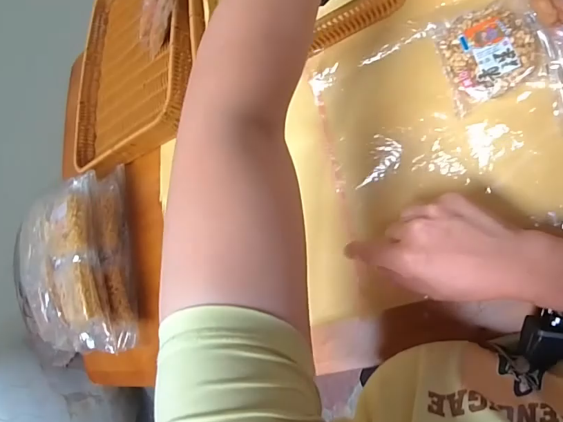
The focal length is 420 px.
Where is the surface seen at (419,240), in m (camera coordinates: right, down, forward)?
(0.088, 0.020, 0.263)

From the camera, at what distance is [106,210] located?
51.8 centimetres

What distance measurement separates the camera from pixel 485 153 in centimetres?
30.1

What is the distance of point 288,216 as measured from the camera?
22.9 cm

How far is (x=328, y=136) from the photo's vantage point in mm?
383

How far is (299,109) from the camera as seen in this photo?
401mm

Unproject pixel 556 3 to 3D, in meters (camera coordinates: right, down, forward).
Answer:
(0.216, -0.171, 0.261)

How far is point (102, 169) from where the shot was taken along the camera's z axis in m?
0.547

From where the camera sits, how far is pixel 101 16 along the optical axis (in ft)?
2.221

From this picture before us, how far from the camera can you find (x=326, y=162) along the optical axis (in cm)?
38.4

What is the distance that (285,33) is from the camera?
234 mm
